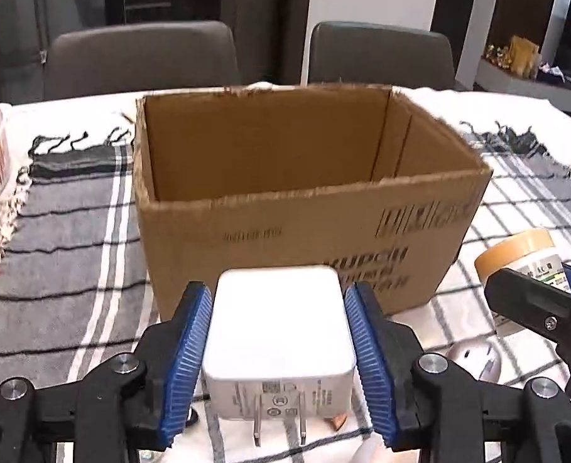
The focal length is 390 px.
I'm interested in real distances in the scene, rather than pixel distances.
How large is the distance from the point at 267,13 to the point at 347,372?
1713mm

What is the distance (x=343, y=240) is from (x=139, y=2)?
3355 millimetres

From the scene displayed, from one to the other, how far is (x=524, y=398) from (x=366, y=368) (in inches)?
1.59

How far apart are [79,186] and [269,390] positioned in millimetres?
405

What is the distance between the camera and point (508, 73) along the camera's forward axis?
87.36 inches

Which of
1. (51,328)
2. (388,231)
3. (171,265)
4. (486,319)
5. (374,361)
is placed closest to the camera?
(374,361)

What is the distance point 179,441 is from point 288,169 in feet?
0.83

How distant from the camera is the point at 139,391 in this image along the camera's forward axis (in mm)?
77

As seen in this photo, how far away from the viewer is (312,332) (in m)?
0.11

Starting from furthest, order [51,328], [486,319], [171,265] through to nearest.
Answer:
[486,319]
[51,328]
[171,265]

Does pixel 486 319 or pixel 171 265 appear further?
pixel 486 319

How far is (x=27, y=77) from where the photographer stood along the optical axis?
1.30m

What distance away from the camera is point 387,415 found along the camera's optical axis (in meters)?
0.07

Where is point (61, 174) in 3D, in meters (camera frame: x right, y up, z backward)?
(-0.284, 0.067, -0.428)

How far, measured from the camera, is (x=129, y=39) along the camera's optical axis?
590mm

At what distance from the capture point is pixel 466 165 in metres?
0.26

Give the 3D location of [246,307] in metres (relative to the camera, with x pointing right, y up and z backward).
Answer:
(-0.012, -0.023, -0.116)

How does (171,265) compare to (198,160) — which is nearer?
(171,265)

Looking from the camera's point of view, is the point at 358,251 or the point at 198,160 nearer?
the point at 358,251

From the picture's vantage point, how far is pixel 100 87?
1.996 feet

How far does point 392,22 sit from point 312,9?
367mm

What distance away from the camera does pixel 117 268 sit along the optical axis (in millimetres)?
334

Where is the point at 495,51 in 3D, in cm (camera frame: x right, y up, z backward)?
(158.6, 130.5, -234.5)
